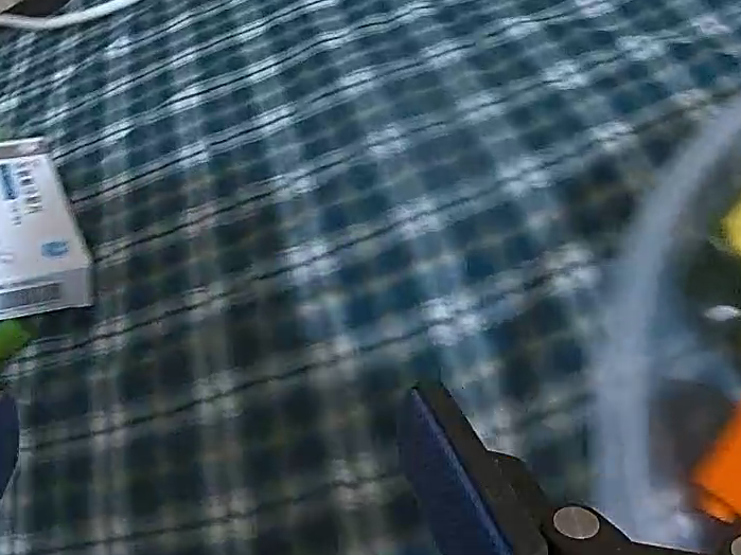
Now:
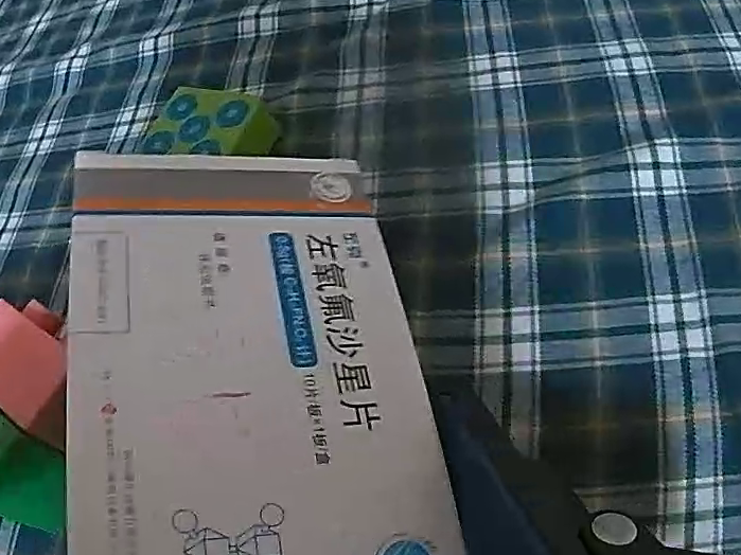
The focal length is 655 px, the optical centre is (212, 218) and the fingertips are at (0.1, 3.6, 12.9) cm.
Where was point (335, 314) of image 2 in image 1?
[26, 183]
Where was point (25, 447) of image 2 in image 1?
out of view
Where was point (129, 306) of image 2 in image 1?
out of view
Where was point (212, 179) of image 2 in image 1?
out of view
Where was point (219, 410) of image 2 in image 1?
out of view
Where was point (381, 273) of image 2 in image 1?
[47, 169]
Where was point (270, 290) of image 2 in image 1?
out of view
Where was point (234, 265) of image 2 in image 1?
out of view
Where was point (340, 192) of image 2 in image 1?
[31, 148]
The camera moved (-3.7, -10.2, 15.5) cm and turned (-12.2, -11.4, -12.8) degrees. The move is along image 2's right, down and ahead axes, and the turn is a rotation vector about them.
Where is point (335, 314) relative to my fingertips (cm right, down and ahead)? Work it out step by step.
In image 1: (26, 183)
Lens distortion: small
Without the rotation = (26, 183) rotated by (12.2, 11.4, 12.8) degrees = (184, 17)
Parallax in y = 17 − 314 = -297 px
Pixels from centre = 17 − 218 = -201 px
Depth = (focal length × move down − pixels from centre × move ahead) ÷ parallax = (655 × (-10.2) − (-201) × 15.5) ÷ (-297) = (-6681 − (-3115.5)) ÷ (-297) = -3565.5 ÷ (-297) = 12.0 cm
Right of the camera = (x − centre x) × depth ÷ focal length = (335 − 212) × 12.0 ÷ 655 = 2.3 cm
Down from the camera = (y − centre y) × depth ÷ focal length = (314 − 218) × 12.0 ÷ 655 = 1.8 cm
Offset = (right, down, depth) − fingertips = (2.3, 1.8, 12.0) − (0.1, 3.6, 12.9) = (2.2, -1.8, -0.9) cm
Between the fingers? no
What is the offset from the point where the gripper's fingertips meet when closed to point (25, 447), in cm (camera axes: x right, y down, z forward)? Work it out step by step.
In image 1: out of view, so can't triangulate
Depth by eye ≈ 12.3 cm
Right of the camera ≈ -3.8 cm
Down from the camera ≈ 4.6 cm
Offset = (right, down, depth) − fingertips = (-3.8, 4.6, 12.3) − (0.1, 3.6, 12.9) = (-3.9, 1.0, -0.6) cm
Between the fingers? maybe
